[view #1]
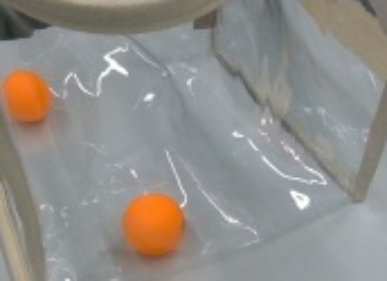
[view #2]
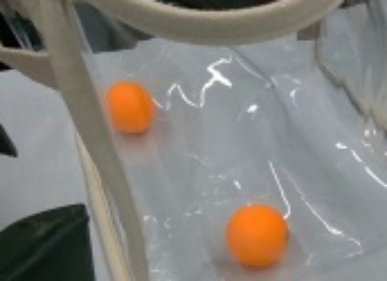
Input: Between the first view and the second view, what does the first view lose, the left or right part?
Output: left
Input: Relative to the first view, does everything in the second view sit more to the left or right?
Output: right
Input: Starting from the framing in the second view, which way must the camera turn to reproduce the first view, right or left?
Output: right
